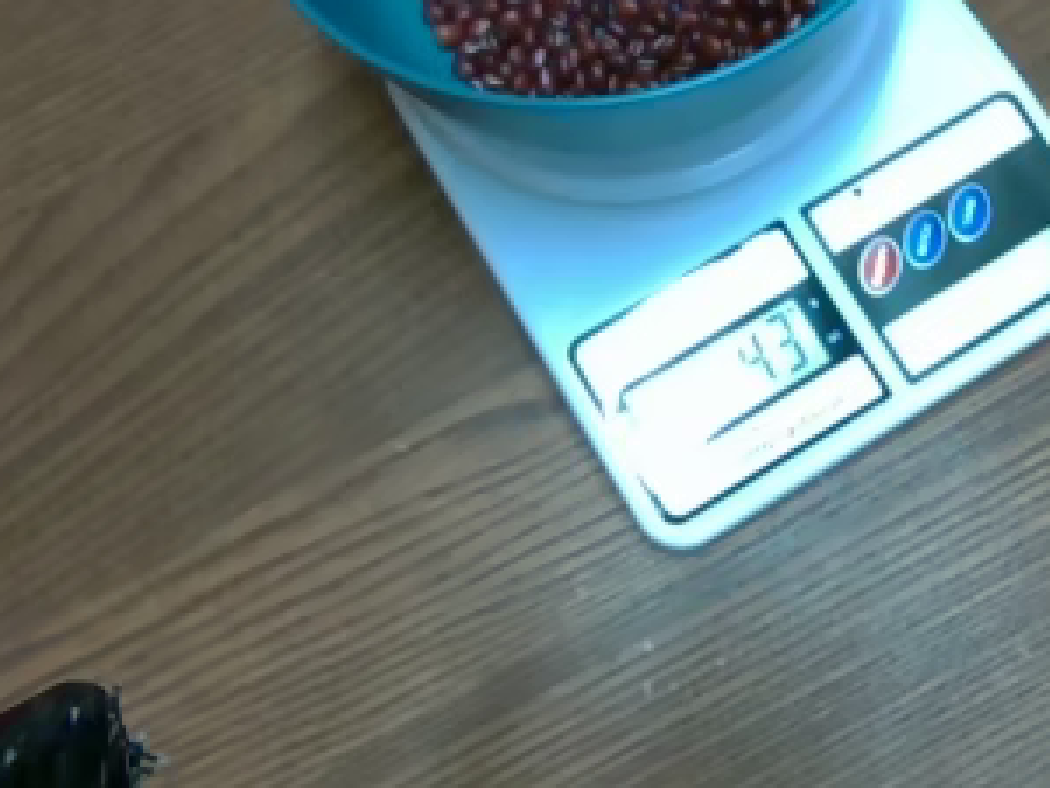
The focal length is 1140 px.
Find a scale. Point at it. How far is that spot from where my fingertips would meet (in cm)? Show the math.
Where the fingertips would meet: at (675, 753), depth ≈ 9.5 cm
Scale: at (771, 292), depth ≈ 30.6 cm
Forward = object depth − fingertip depth = 30.6 − 9.5 = 21.1 cm
Right of the fingertips ≈ 2.4 cm
Down from the fingertips ≈ -4.9 cm
Straight-line distance = √(forward² + right² + down²) = √(21.1² + 2.4² + (-4.9)²) = 21.8 cm
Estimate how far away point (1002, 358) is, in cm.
30.4
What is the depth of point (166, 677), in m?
0.309
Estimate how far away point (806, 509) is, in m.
0.310
